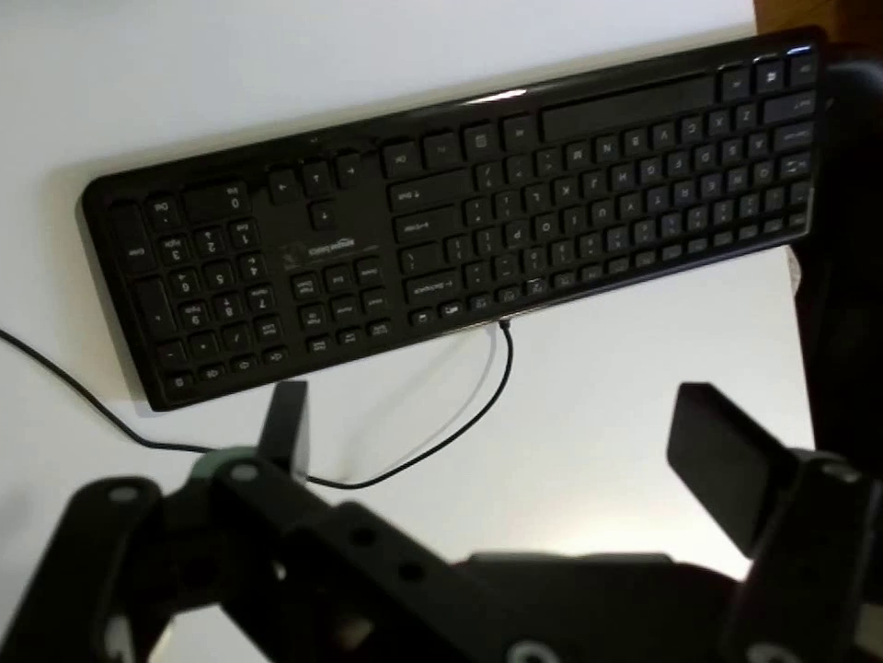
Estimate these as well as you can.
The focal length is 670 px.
The span of the keyboard at pixel (306, 250) along its longest direction is 44.0 cm.
The real-world width of the keyboard at pixel (306, 250) is close to 13.4 cm.
The distance from the camera to the keyboard at pixel (306, 250) is 37.9 cm.
